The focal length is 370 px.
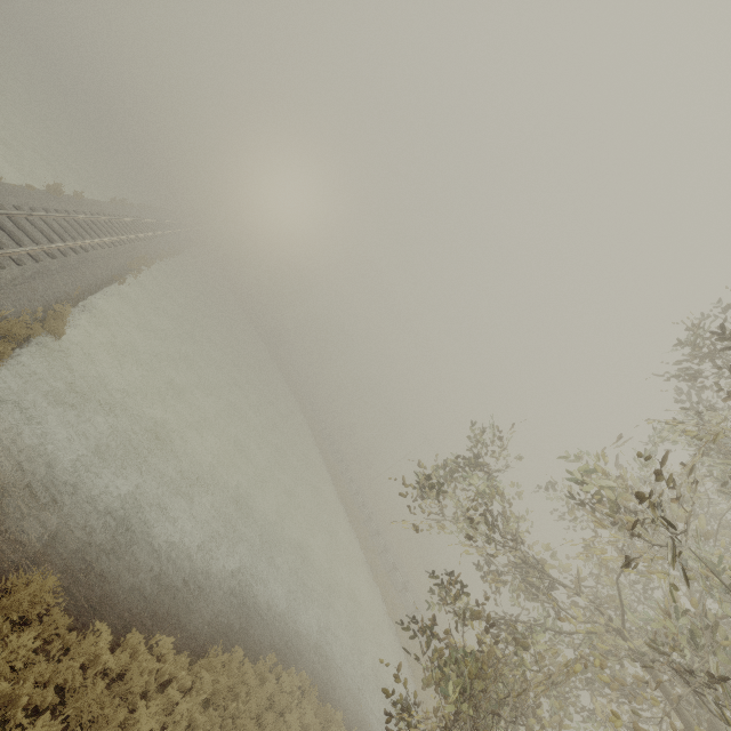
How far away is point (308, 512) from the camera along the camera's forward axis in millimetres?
26375

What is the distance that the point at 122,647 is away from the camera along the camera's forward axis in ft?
26.2

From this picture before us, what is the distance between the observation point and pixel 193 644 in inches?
383

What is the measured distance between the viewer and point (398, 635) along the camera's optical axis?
80.0 feet

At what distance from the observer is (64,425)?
11172 mm

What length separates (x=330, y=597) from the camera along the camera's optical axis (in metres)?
19.6

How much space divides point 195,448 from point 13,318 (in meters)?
8.95

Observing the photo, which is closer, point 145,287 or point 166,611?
point 166,611

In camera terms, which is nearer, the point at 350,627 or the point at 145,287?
the point at 350,627

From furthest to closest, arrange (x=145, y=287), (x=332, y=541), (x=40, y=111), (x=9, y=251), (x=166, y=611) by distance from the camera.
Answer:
(x=40, y=111) → (x=145, y=287) → (x=332, y=541) → (x=9, y=251) → (x=166, y=611)

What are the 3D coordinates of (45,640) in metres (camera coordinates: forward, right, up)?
(6.87, -6.02, -5.16)

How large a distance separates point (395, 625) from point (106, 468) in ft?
73.6

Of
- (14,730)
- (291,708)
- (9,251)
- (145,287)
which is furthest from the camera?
(145,287)

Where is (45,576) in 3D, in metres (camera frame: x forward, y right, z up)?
(7.65, -6.70, -4.41)

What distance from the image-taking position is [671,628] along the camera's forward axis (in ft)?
14.9

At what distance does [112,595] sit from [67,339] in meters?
10.6

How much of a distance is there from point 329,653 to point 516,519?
13.0 meters

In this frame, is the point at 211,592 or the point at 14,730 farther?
the point at 211,592

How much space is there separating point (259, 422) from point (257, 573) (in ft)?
56.3

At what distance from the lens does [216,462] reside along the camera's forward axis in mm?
18797
